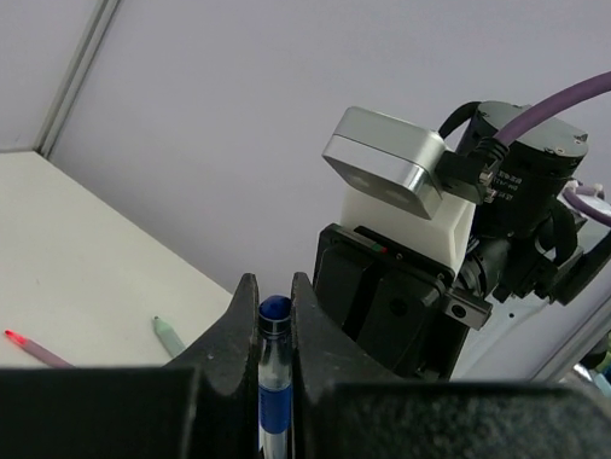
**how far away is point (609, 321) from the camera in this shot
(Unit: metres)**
0.80 metres

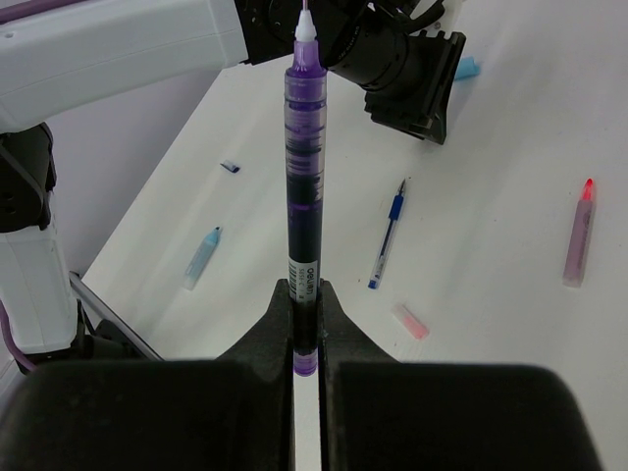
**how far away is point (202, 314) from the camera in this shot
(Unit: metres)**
0.53 metres

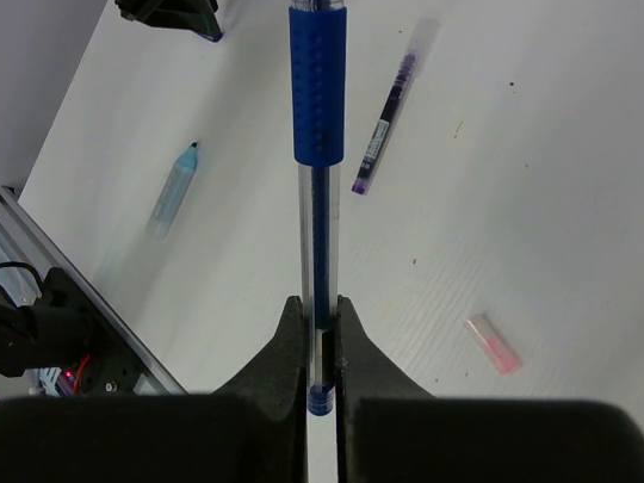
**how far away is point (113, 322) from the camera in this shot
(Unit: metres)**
0.49 metres

